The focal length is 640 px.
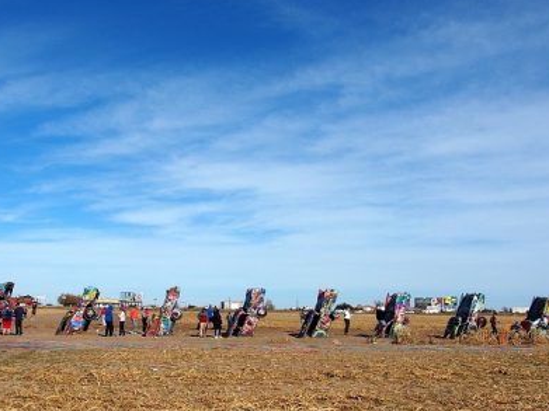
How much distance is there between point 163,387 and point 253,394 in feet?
8.67

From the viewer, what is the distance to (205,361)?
2398cm

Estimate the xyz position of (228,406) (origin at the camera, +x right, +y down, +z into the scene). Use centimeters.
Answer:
(-99, 427, 1348)

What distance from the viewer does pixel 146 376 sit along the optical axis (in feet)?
61.4

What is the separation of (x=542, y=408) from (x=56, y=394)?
431 inches

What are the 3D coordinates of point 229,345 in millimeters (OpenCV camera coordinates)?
(-2446, 7619, 34423)

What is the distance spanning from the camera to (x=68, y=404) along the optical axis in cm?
1356

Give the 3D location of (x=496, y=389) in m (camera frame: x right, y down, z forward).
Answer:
(5.92, 4.93, 17.33)

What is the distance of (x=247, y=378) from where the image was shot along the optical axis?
18785mm

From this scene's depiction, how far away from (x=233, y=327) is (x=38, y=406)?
32613mm

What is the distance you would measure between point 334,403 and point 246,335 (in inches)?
1215

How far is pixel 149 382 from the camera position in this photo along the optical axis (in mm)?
17597

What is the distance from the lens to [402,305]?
43518 millimetres

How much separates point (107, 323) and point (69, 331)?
4.62 meters

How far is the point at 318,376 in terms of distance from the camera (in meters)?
19.5

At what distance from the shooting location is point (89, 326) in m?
48.3

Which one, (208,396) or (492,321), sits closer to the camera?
(208,396)

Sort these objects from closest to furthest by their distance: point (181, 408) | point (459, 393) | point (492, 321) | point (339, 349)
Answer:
1. point (181, 408)
2. point (459, 393)
3. point (339, 349)
4. point (492, 321)

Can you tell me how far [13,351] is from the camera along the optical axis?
92.5 feet

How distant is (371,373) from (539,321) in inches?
1138

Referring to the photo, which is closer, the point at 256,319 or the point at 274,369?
the point at 274,369

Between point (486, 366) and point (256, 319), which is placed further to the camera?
point (256, 319)

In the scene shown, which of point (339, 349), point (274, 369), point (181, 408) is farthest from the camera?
point (339, 349)
